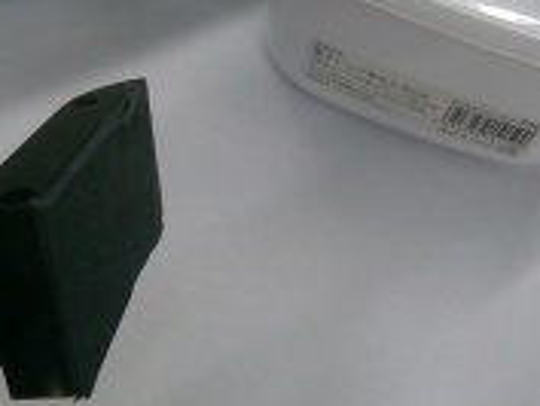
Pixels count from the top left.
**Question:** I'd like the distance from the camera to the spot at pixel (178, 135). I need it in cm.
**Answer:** Approximately 19.7 cm.

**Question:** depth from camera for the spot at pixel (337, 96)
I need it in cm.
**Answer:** Around 19.3 cm.

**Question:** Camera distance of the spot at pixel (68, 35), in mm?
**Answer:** It's about 210 mm away.

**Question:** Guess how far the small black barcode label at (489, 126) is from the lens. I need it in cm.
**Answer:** Roughly 17.9 cm from the viewpoint.

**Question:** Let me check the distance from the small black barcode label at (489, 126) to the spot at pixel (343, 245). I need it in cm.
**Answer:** Straight line: 5.3 cm.

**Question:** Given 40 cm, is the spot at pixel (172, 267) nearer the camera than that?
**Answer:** Yes.

